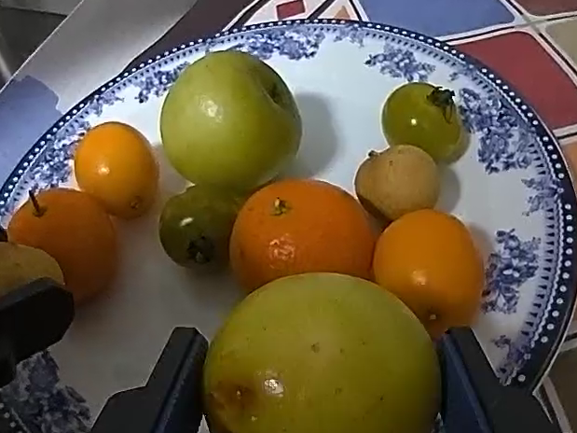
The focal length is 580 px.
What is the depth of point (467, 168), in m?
0.20
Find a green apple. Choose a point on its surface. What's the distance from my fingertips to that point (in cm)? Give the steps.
Where the fingertips would meet: pixel (326, 343), depth ≈ 12.9 cm
Green apple: pixel (229, 119), depth ≈ 18.1 cm
Forward = object depth - fingertip depth = 18.1 - 12.9 = 5.2 cm
Right of the fingertips ≈ -3.0 cm
Down from the fingertips ≈ -5.7 cm
Straight-line distance = sqrt(forward^2 + right^2 + down^2) = sqrt(5.2^2 + (-3.0)^2 + (-5.7)^2) = 8.3 cm
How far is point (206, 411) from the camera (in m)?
0.10
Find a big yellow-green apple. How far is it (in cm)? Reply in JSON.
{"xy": [321, 400], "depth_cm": 9.5}
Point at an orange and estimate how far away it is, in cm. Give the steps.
Position in the image: (426, 257)
Opposite edges: (390, 224), (478, 310)
Apparent size = sqrt((478 - 390)^2 + (310 - 224)^2) = 123 px
True size ≈ 3.4 cm
Distance from the camera = focal length * true size / apparent size = 580 * 3.4 / 123 = 16.0 cm
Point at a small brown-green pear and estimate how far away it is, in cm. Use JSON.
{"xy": [5, 272], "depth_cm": 13.4}
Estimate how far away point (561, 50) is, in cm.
24.2
